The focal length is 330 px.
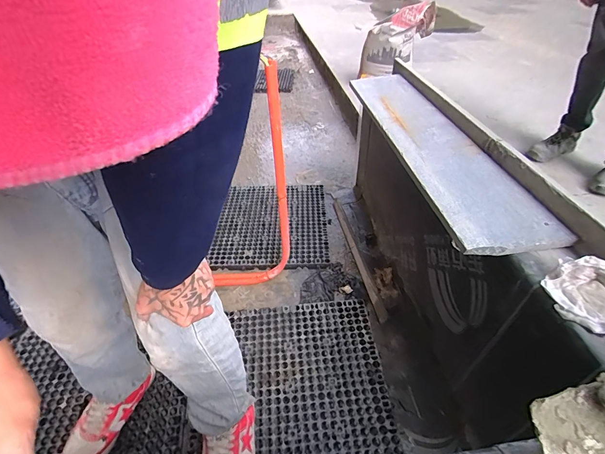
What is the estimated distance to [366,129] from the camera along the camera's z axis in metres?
1.259

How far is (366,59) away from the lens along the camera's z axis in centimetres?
196.9

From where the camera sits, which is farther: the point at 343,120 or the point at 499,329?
the point at 343,120

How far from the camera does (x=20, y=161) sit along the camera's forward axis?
9.0cm

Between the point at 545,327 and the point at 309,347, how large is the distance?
23.31 inches

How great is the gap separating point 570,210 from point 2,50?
2.575 feet

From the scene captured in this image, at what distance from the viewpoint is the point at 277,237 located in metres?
1.287

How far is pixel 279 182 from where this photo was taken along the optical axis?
3.220ft

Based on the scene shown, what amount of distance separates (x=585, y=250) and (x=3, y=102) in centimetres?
76.0

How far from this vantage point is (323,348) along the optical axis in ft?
3.131

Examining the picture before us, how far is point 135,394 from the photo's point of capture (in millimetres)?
807

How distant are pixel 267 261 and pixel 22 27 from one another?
1.152 metres

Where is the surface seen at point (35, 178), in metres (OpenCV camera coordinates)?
(-0.074, -0.013, 0.091)

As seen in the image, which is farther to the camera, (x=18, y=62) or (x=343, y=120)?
(x=343, y=120)

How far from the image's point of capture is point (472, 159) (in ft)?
2.577

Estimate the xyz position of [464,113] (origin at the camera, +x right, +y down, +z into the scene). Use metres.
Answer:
(0.441, -0.309, 0.903)

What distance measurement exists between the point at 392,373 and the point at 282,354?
310 millimetres

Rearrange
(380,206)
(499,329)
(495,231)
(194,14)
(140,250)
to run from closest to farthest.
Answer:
(194,14), (140,250), (495,231), (499,329), (380,206)

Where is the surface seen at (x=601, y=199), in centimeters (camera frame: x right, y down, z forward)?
(122.5, -11.1, 136.3)

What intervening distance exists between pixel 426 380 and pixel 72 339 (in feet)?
2.733

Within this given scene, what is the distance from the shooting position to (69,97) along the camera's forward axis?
0.081 m

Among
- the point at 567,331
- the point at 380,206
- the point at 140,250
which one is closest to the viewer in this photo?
the point at 140,250
